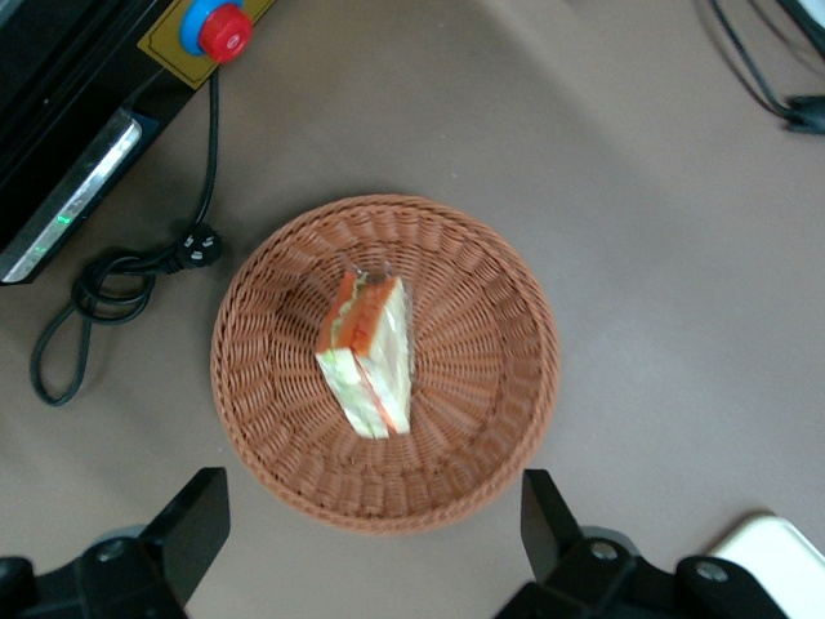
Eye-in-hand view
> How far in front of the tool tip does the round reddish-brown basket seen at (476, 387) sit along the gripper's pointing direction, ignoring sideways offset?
294 millimeters
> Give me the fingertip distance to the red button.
345 millimeters
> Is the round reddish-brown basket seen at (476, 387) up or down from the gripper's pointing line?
down
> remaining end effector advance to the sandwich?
179 millimeters
